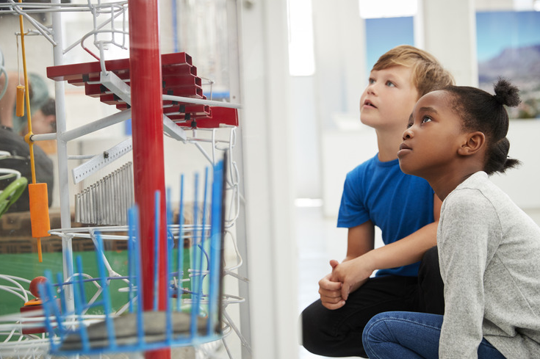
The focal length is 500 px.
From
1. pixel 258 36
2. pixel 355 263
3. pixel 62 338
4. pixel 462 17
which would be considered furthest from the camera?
pixel 462 17

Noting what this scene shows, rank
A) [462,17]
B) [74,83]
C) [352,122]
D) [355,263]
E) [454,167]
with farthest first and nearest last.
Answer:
[352,122] → [462,17] → [355,263] → [454,167] → [74,83]

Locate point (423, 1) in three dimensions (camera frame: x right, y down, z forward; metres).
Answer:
(1.30, -1.51, 4.26)

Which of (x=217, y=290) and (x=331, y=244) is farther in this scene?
(x=331, y=244)

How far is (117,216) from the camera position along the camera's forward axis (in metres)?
0.88

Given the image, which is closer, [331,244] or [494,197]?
[494,197]

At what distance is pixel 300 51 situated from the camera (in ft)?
17.3

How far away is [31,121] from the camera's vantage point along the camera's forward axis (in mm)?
1090

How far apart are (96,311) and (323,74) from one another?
439 cm

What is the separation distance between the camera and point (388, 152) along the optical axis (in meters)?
1.21

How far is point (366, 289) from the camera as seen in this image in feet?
3.81

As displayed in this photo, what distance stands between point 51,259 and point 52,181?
0.17m

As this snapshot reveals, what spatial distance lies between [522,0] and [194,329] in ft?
19.3

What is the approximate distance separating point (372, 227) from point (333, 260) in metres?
0.20

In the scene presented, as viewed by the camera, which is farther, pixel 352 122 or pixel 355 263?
pixel 352 122

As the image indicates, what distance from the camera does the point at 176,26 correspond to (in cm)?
107

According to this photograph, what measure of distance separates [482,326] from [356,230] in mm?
491

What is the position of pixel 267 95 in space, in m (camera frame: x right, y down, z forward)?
(0.00, -0.10, 0.62)

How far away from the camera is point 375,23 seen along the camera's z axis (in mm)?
5212

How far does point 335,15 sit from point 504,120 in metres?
4.53

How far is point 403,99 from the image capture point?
115 cm

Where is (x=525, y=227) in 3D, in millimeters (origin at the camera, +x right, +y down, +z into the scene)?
(401, 76, 791)

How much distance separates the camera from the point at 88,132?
0.76 metres
